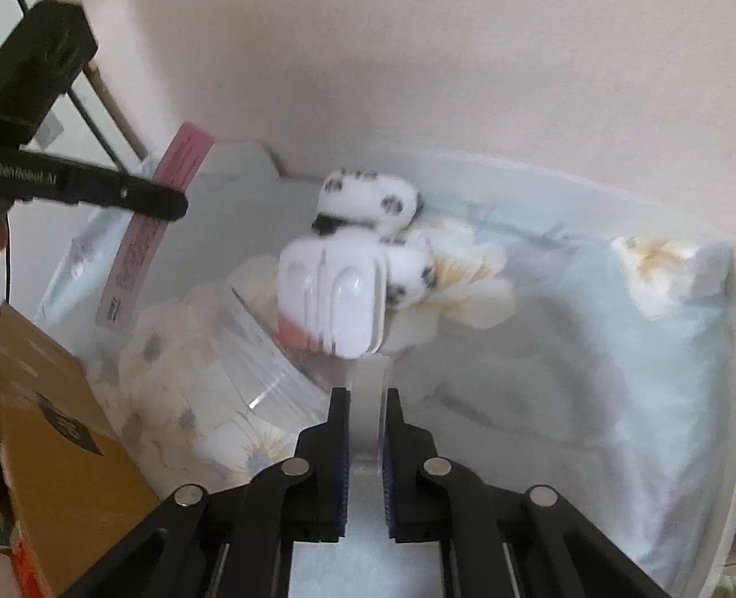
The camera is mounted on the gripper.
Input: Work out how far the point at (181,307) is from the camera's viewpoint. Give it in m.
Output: 0.236 m
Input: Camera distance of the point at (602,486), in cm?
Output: 10.3 cm
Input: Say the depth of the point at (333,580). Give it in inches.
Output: 4.3 in
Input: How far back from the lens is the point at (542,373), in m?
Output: 0.141 m
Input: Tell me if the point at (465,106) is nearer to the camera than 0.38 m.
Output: Yep
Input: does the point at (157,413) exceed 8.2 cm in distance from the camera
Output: Yep
